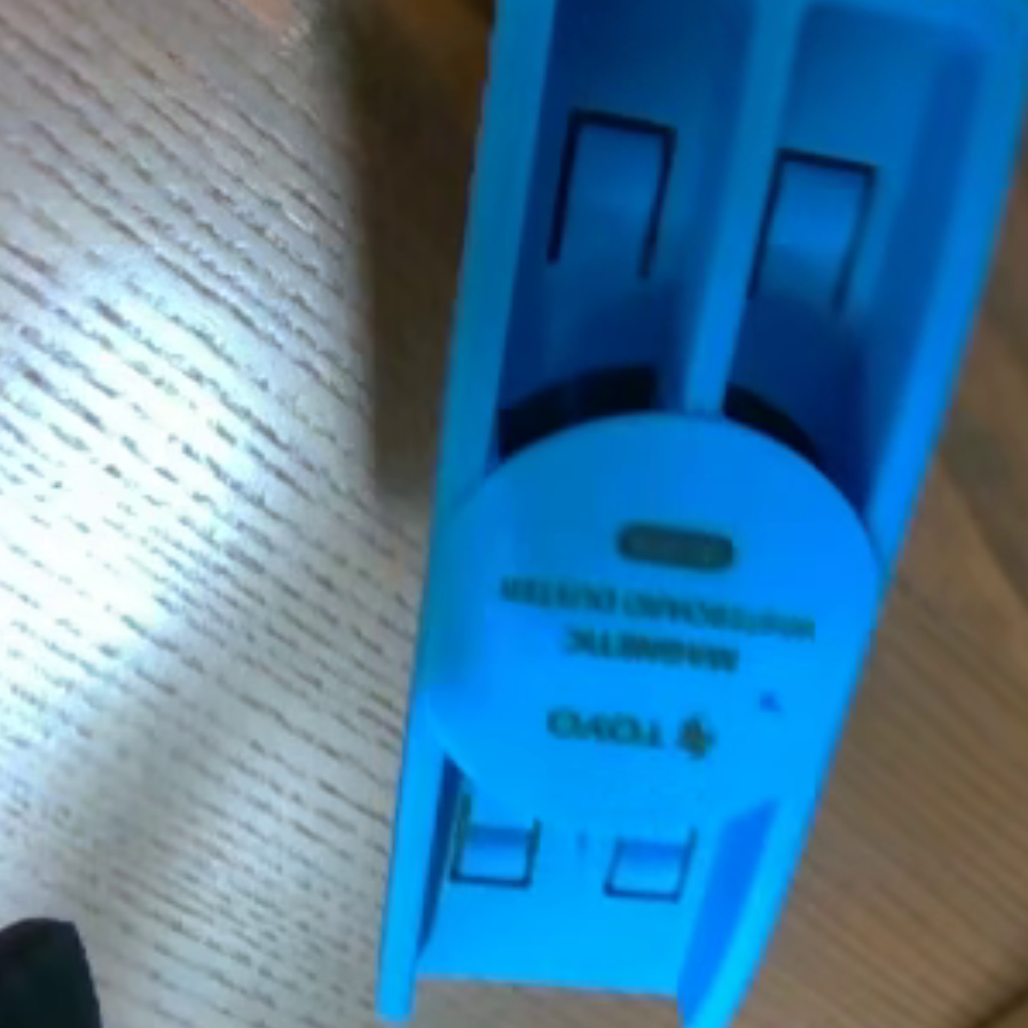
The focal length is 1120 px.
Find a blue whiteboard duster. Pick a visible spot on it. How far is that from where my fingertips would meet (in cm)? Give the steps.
Where the fingertips would meet: at (592, 985), depth ≈ 9.5 cm
Blue whiteboard duster: at (751, 125), depth ≈ 10.9 cm
Ahead = object depth − fingertip depth = 10.9 − 9.5 = 1.4 cm
Right of the fingertips ≈ 1.5 cm
Down from the fingertips ≈ -7.9 cm
Total distance = √(ahead² + right² + down²) = √(1.4² + 1.5² + (-7.9)²) = 8.2 cm
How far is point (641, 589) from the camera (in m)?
0.124
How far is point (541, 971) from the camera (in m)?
0.174
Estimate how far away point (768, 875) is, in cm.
14.6
